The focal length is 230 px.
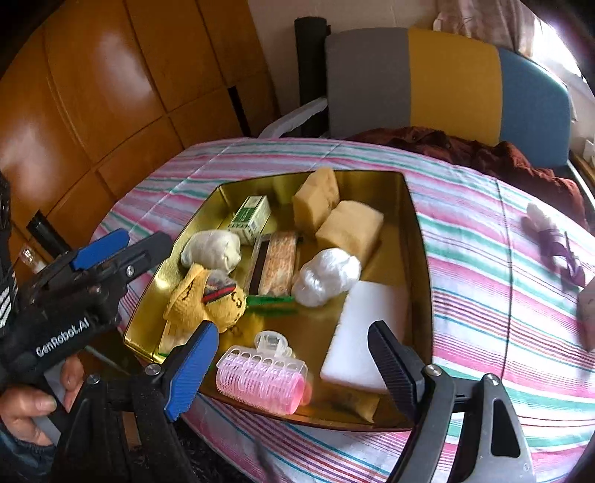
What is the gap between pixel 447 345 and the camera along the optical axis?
16.1cm

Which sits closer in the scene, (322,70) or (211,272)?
(211,272)

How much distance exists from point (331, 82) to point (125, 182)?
37.68 inches

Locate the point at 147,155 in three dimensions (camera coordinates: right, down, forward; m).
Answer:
(-0.591, -0.423, 0.730)

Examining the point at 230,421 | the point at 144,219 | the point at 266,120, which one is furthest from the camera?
the point at 266,120

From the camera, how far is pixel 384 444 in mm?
124

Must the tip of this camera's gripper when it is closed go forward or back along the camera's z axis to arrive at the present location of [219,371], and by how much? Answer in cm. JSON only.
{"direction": "forward", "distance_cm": 2.6}

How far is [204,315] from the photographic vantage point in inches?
7.42

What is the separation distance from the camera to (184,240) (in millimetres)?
279

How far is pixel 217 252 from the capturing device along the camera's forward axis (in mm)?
251

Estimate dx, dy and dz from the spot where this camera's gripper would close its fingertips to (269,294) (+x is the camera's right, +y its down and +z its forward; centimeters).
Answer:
(-2.3, -0.2, 8.9)

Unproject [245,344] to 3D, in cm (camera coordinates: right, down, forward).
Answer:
(-4.7, 8.6, 21.4)

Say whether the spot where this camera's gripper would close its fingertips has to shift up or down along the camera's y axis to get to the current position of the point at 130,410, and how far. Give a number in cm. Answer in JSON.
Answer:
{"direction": "down", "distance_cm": 1.9}

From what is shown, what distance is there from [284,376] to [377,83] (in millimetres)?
1005

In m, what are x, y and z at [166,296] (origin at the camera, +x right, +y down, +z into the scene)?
(-0.153, 0.045, 0.246)

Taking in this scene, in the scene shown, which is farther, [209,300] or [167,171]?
[167,171]

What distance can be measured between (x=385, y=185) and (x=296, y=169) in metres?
0.197

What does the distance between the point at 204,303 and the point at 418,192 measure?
0.322m

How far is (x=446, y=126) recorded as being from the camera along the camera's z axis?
61.2 cm

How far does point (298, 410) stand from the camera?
6.36 inches

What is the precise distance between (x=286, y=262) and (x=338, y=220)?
7.3cm

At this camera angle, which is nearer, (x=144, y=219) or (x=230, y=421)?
(x=230, y=421)

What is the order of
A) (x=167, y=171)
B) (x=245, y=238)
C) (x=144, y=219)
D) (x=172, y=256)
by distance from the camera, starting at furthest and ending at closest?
(x=167, y=171)
(x=144, y=219)
(x=245, y=238)
(x=172, y=256)

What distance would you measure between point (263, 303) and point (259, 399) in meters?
0.097

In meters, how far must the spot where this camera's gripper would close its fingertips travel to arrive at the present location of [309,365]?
0.083

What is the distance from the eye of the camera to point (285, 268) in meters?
0.238

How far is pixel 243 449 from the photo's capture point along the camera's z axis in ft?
0.471
